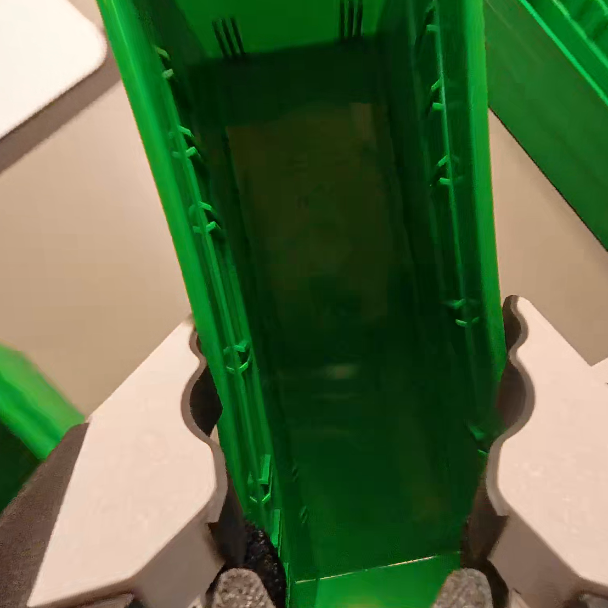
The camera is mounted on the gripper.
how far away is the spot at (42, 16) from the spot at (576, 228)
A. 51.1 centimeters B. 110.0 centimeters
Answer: A
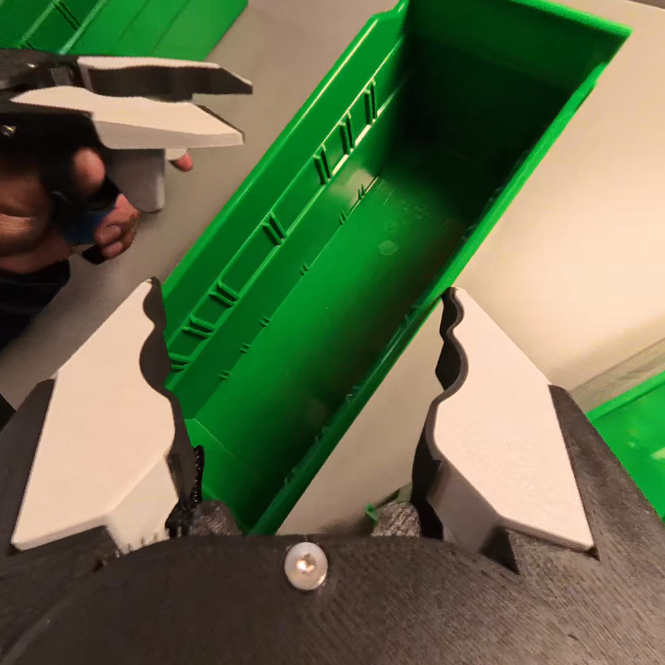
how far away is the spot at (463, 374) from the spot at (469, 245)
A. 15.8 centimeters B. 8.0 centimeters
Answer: B
